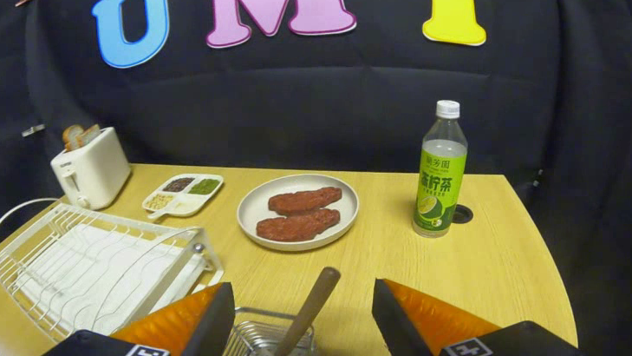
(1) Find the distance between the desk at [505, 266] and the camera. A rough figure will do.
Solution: 0.30 m
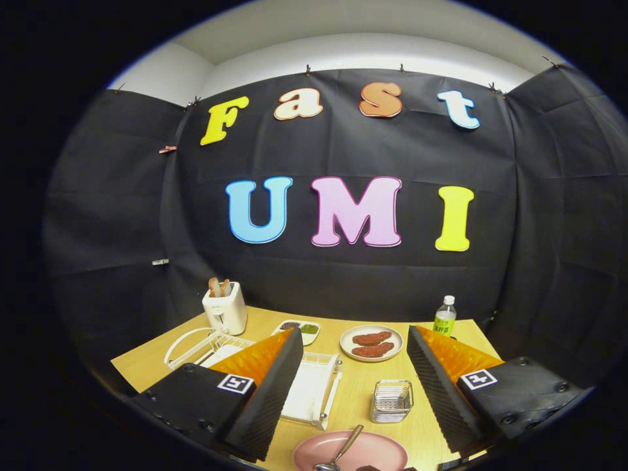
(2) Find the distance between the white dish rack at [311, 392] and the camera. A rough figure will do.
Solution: 0.37 m
